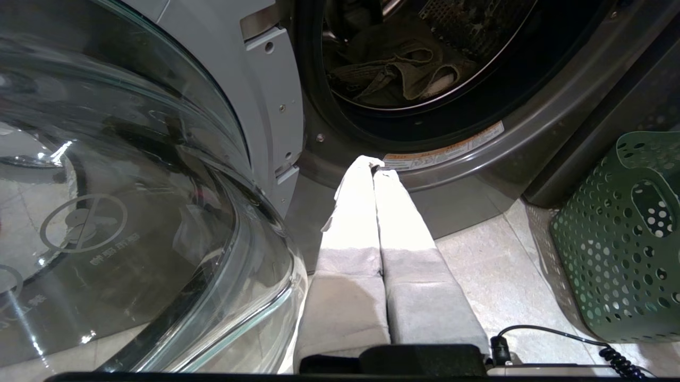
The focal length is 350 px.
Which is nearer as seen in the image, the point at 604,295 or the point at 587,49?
the point at 587,49

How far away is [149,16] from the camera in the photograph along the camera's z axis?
0.597ft

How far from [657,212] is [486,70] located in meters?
0.358

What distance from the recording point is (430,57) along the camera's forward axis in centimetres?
63.5

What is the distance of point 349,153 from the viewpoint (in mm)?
501

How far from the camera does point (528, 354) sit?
69.7 cm

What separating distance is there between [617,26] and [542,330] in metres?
0.586

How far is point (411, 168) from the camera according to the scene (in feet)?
1.858

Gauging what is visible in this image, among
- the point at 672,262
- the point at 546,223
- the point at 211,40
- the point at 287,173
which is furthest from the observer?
the point at 546,223

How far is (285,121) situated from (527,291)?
2.380ft

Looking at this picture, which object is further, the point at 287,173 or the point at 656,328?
the point at 656,328

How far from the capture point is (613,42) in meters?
0.484

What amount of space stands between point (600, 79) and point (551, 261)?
46.8 centimetres

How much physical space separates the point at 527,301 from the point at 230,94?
781 millimetres

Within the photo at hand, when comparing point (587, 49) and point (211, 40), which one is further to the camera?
point (587, 49)

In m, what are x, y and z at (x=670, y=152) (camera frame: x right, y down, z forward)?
(0.687, -0.091, 0.705)

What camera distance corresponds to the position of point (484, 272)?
2.608 feet

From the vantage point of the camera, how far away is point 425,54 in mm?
651

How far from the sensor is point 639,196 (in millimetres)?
585

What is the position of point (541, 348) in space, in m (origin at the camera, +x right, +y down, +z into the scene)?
(0.422, 0.315, 0.709)

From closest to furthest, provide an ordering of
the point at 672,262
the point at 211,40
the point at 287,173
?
1. the point at 211,40
2. the point at 287,173
3. the point at 672,262

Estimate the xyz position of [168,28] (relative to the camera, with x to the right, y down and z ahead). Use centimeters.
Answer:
(-9.3, -9.2, 19.1)

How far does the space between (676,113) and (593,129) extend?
0.127 metres
